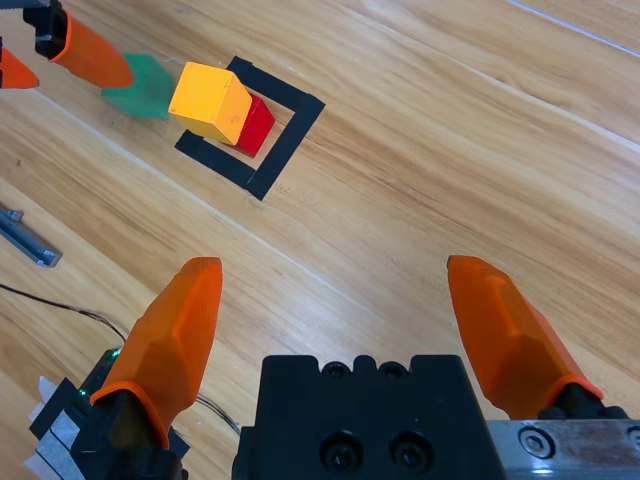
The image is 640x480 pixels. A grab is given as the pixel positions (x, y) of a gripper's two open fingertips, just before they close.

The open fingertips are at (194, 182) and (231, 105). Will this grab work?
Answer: No

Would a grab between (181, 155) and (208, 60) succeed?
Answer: Yes

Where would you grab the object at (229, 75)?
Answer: [[206, 157], [230, 69]]

